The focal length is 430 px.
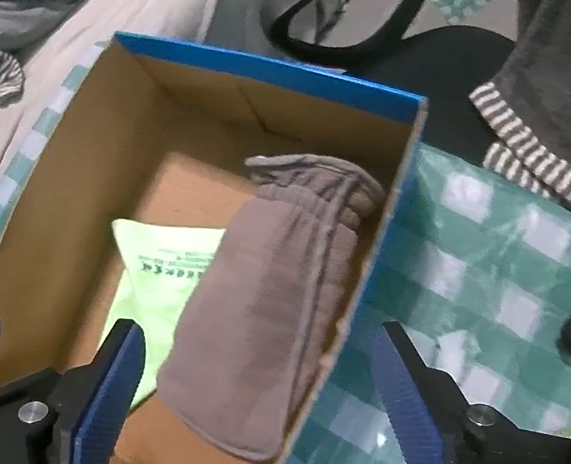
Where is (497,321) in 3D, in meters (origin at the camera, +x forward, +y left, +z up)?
(0.265, -0.146, -0.062)

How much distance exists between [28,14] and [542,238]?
1.054 meters

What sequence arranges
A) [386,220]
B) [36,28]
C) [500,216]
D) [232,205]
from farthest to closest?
[36,28]
[232,205]
[500,216]
[386,220]

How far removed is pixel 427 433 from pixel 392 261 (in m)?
0.219

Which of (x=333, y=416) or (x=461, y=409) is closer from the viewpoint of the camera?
(x=461, y=409)

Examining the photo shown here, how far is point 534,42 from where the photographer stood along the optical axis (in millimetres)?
466

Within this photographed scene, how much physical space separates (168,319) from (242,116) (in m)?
0.166

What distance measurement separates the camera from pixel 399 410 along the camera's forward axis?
0.319ft

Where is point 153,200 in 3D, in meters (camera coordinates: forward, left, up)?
(0.351, 0.112, 0.027)

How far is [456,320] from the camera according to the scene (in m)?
0.272

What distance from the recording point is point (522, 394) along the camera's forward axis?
24.7cm

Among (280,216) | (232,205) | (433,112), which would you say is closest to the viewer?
(280,216)

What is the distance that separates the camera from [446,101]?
546 millimetres

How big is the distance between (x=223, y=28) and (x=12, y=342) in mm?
795

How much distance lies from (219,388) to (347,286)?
107mm

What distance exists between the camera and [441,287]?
0.281 meters

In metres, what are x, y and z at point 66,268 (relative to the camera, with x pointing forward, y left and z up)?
(0.312, 0.176, -0.030)

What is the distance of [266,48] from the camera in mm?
998

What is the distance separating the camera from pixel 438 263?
28.5 centimetres

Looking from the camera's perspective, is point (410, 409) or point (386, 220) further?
point (386, 220)

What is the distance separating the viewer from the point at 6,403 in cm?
11.9

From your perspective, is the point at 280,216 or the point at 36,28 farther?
the point at 36,28

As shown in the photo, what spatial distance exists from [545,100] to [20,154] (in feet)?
2.170
